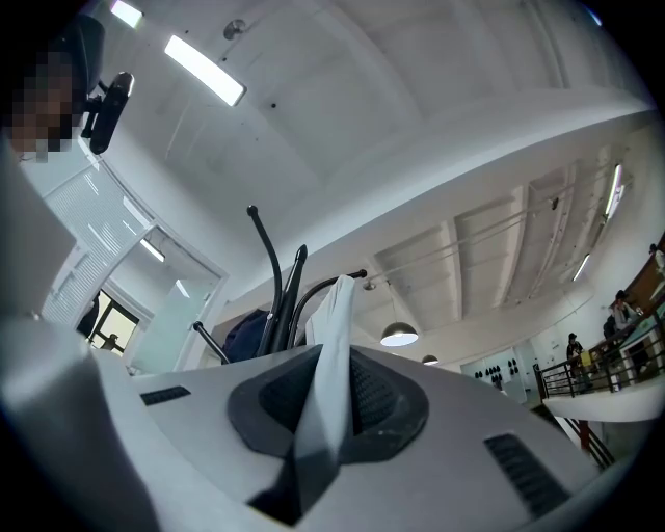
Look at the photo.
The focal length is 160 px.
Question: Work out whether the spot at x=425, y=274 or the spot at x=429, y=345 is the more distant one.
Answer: The spot at x=429, y=345.

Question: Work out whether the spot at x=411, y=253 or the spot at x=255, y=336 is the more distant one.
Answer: The spot at x=411, y=253.

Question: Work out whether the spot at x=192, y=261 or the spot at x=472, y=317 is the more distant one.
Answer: The spot at x=472, y=317.

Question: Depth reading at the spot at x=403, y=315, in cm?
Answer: 392 centimetres.

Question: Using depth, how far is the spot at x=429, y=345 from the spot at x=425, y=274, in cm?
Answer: 281 centimetres.

